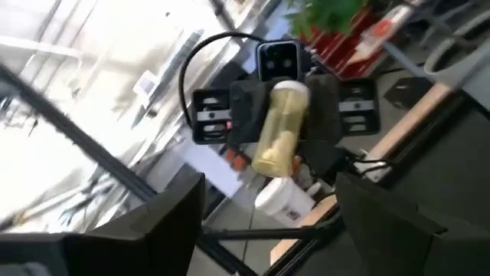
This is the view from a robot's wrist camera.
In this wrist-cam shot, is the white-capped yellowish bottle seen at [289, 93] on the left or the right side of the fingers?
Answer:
Right
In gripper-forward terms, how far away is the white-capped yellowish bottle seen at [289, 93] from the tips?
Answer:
Roughly 3.1 in
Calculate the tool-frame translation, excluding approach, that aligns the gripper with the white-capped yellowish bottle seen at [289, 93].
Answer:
0.8 in right and 1.0 in up
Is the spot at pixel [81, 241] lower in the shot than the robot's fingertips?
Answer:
Yes
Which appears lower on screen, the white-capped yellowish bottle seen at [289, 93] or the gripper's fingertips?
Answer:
The gripper's fingertips
